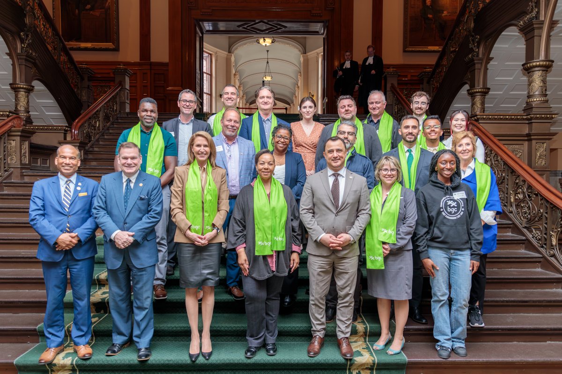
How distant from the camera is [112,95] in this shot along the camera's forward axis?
817 centimetres

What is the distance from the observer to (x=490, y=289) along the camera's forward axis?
4.12 m

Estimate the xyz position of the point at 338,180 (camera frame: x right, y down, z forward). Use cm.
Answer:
(46, -5, 328)

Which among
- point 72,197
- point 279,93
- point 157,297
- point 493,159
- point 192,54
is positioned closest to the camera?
point 72,197

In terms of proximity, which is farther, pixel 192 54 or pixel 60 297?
pixel 192 54

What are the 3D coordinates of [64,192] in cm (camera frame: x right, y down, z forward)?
(-164, 4, 312)

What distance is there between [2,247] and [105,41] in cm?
792

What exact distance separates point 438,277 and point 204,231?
6.09 ft

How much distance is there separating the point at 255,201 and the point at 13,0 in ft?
19.9

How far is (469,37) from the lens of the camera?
6941 mm

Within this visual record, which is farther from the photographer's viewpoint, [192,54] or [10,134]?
[192,54]

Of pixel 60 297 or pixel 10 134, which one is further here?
pixel 10 134

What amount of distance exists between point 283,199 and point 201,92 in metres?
9.10

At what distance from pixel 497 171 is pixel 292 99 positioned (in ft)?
74.0

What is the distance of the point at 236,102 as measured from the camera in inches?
163

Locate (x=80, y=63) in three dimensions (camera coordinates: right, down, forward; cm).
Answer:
(-509, -314, 1049)

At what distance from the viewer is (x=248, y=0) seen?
10617 mm

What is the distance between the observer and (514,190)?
467 cm

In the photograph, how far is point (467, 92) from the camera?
6734 millimetres

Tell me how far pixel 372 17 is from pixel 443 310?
30.4 ft

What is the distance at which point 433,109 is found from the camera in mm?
8367

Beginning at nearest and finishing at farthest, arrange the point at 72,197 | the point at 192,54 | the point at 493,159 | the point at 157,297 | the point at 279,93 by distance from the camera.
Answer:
the point at 72,197 → the point at 157,297 → the point at 493,159 → the point at 192,54 → the point at 279,93

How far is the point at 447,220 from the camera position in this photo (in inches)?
127
